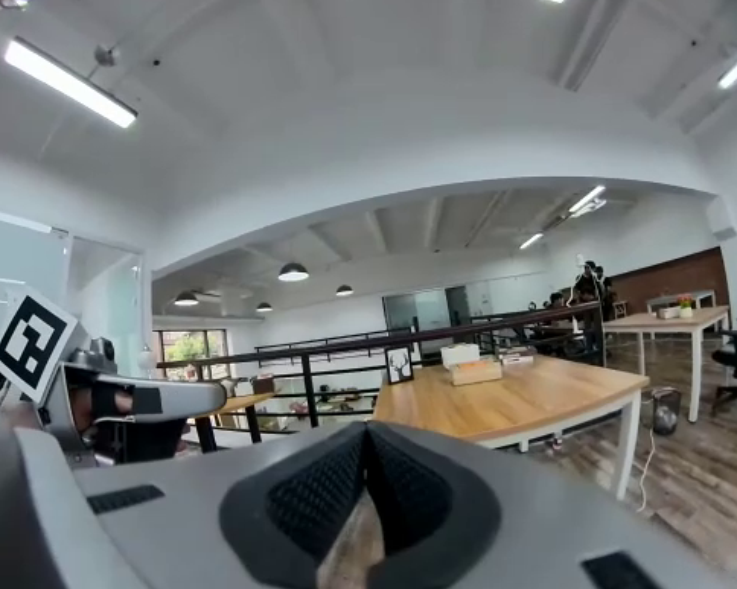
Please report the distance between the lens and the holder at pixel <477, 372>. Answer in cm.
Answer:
about 98 cm
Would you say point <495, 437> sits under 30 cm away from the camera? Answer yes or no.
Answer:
no
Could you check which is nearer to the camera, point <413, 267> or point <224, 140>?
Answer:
point <224, 140>
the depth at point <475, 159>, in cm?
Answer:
about 183 cm
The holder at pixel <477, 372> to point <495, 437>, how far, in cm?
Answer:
about 48 cm
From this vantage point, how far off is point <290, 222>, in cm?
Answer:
about 212 cm
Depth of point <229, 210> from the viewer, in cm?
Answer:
about 225 cm
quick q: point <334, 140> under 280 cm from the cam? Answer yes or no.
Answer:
yes
